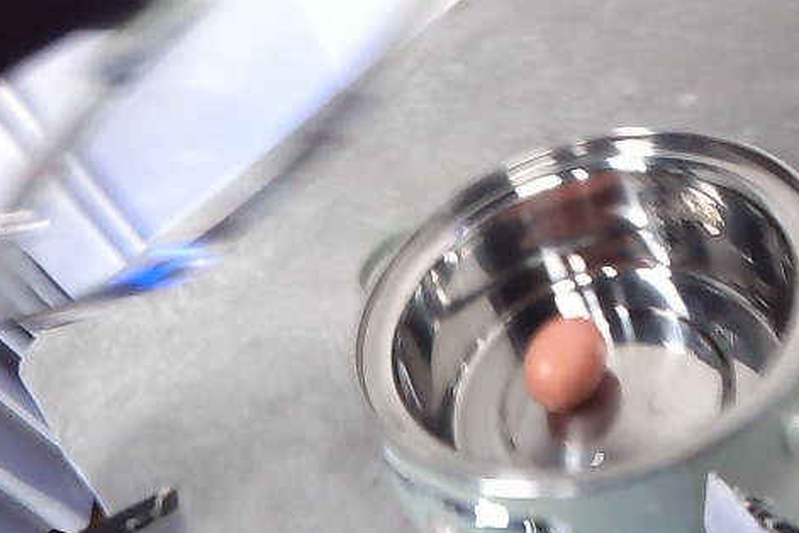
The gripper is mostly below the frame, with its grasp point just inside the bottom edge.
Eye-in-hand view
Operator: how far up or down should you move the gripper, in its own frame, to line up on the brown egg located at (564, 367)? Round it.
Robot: 8 centimetres down
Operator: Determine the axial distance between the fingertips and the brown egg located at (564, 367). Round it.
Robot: 26 centimetres
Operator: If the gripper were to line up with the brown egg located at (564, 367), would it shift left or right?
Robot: right
